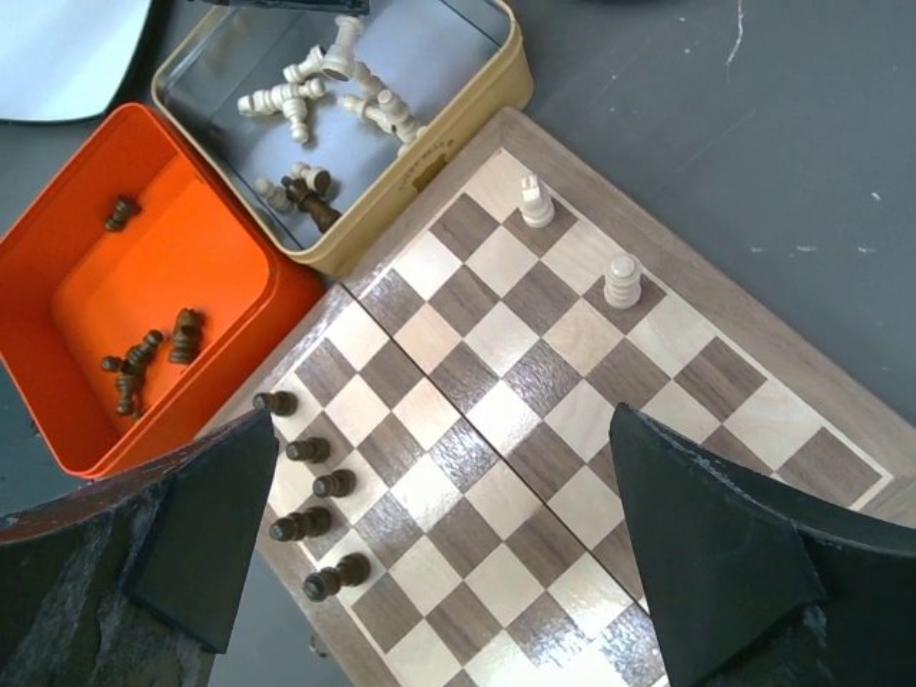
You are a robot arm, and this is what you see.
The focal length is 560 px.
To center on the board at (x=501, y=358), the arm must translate right.
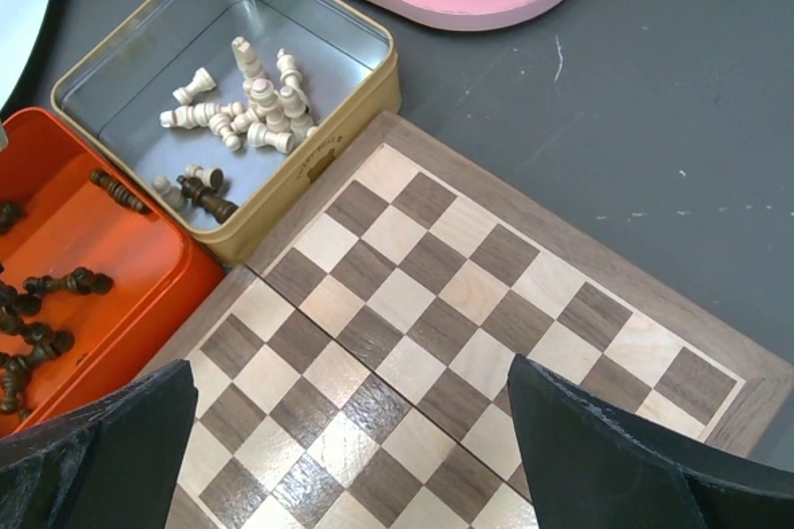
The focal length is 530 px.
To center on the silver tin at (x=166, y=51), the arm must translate left.
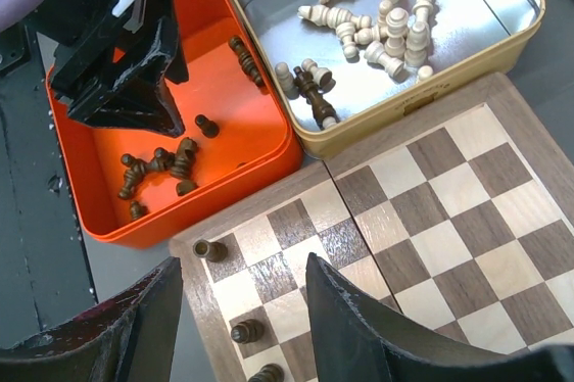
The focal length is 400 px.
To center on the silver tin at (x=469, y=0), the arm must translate right.
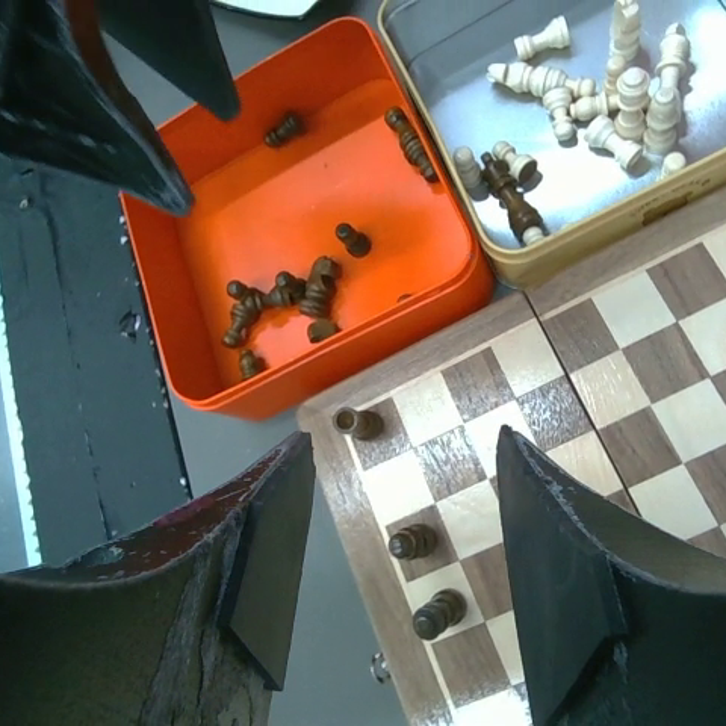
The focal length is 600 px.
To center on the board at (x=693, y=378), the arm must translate right.
